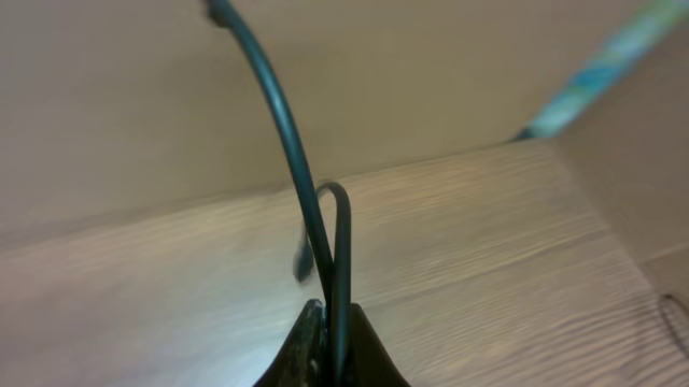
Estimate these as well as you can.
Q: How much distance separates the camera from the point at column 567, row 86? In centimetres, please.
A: About 47.0 centimetres
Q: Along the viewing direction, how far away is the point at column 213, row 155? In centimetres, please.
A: About 36.0 centimetres
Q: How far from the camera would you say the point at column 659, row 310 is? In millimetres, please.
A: About 419 millimetres
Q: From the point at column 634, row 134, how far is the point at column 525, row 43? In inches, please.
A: About 8.0 inches
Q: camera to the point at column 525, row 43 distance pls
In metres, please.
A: About 0.369 metres
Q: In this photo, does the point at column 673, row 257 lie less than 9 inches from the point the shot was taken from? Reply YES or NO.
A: NO
